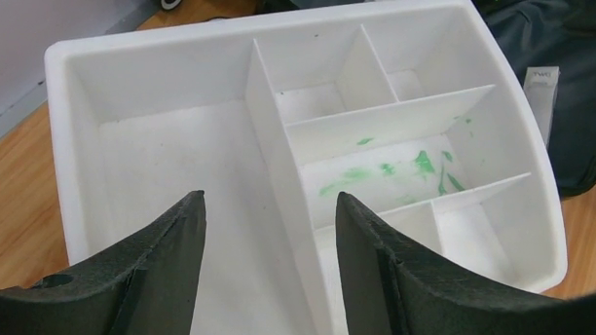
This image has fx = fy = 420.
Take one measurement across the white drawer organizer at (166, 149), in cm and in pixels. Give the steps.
True size ≈ 23.0 cm
Edges: (65, 235), (545, 143)
Apparent size = √((545 − 65)² + (235 − 143)²) = 489 px
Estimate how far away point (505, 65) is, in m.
0.226
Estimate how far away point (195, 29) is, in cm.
20.5
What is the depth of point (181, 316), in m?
0.111
